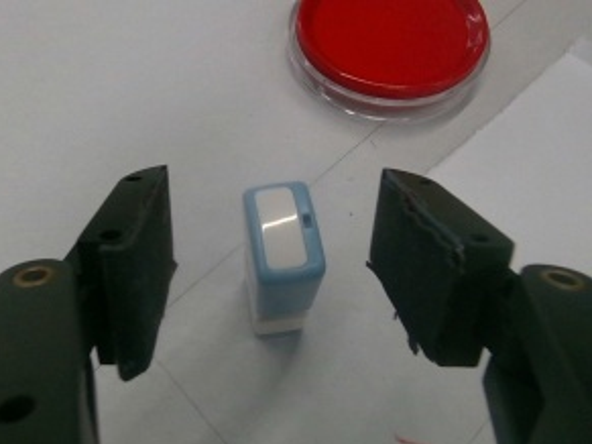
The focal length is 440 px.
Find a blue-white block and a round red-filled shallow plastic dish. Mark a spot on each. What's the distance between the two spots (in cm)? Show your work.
Blue-white block: at (283, 241), depth ≈ 9.0 cm
Round red-filled shallow plastic dish: at (385, 56), depth ≈ 17.0 cm
Gap across the image ≈ 8.6 cm
Depth gap = 17.0 - 9.0 = 8.0 cm
Total distance = sqrt(gap across the image^2 + depth gap^2) = sqrt(8.6^2 + 8.0^2) = 11.7 cm
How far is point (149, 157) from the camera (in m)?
0.170
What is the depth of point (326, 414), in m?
0.132
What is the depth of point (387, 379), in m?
0.135
